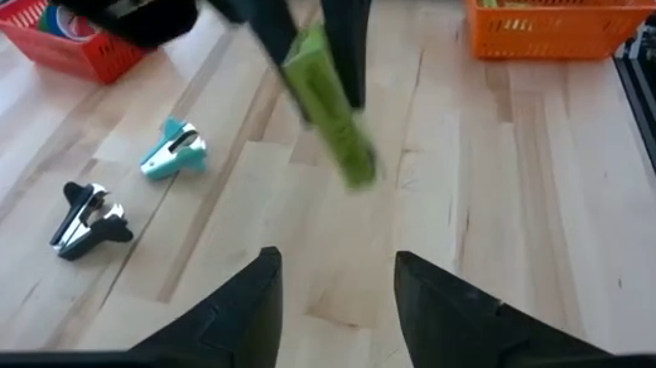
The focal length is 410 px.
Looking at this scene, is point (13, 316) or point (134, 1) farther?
point (13, 316)

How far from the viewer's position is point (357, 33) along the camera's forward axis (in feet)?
0.47

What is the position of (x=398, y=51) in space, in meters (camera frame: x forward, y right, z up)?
(0.440, 0.073, 0.140)

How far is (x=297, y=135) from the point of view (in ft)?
1.18

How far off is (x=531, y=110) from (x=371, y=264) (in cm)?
21.6

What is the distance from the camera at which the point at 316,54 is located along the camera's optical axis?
130 millimetres

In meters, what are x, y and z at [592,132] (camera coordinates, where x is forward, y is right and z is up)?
(0.354, 0.220, 0.042)

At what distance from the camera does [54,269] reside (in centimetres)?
27.6

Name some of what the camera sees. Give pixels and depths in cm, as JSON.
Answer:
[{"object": "teal staple remover", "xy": [174, 154], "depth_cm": 32.1}]

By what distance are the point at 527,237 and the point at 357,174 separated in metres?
0.19

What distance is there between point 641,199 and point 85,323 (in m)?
0.40

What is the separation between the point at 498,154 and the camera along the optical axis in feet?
1.12

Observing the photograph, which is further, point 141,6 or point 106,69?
point 106,69

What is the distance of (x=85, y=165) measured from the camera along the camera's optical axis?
1.120ft

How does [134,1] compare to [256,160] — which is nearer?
[134,1]

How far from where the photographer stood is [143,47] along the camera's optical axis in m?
0.20

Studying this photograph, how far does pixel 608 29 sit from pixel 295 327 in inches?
15.05

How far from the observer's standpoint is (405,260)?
0.331 ft
